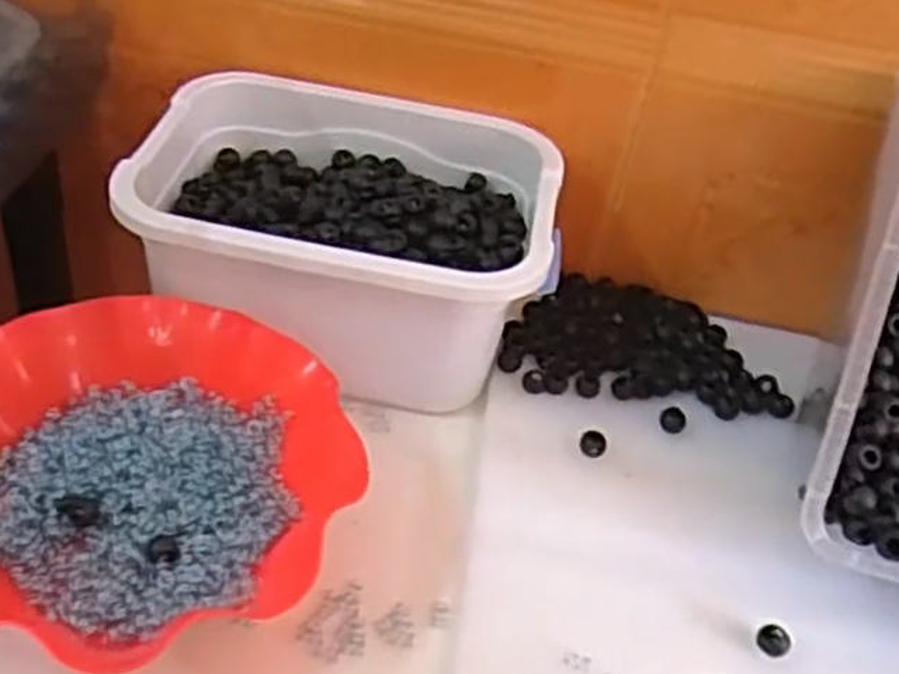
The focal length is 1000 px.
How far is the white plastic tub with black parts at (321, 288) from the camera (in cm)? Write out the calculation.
Edge pixels: (109, 188), (559, 274)
Physical size ≈ 29.1 cm
Size in pixels = √((559 − 109)² + (274 − 188)²) = 458 px
Depth = focal length × physical size / size in pixels = 1000 × 29.1 / 458 = 63.5 cm
